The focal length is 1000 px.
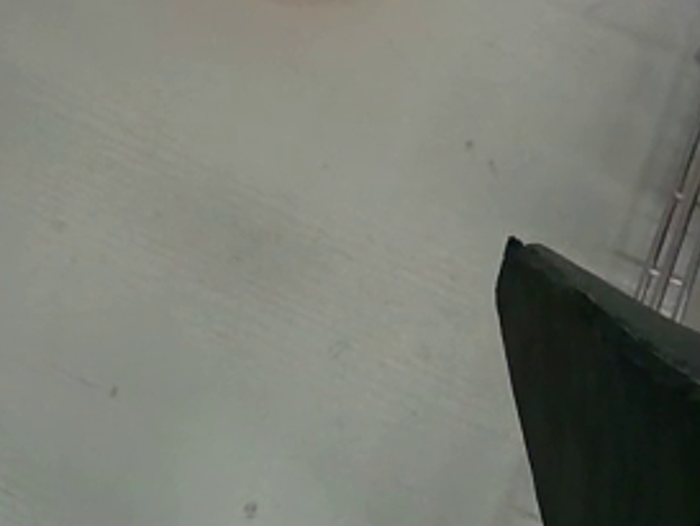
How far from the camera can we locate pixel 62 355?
1.129ft

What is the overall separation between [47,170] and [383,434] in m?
0.151

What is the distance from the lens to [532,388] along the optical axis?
138 millimetres

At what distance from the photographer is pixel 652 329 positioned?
112mm

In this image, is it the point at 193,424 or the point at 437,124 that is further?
the point at 437,124

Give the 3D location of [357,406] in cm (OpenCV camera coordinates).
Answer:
(0.2, 5.0, 36.1)

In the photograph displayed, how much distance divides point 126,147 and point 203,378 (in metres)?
0.087

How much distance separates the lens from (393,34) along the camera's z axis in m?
0.379

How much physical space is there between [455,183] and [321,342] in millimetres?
77

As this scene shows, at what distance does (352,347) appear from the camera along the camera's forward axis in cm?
36.3

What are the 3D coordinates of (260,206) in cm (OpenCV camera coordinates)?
(-3.3, -2.1, 36.2)

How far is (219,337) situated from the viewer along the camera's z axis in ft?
1.163

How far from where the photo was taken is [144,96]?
35.9 centimetres

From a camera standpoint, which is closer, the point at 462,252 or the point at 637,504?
the point at 637,504

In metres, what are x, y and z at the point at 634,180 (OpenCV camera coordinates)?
(0.107, -0.032, 0.390)

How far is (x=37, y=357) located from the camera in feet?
1.123

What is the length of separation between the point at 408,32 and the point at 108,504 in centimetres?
20.3

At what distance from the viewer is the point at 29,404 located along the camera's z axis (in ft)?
1.117

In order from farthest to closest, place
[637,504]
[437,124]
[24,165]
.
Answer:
1. [437,124]
2. [24,165]
3. [637,504]

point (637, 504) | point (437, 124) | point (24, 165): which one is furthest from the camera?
point (437, 124)

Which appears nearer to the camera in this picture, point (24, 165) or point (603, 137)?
point (24, 165)

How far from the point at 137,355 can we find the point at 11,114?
0.098 metres

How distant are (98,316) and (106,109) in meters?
0.075
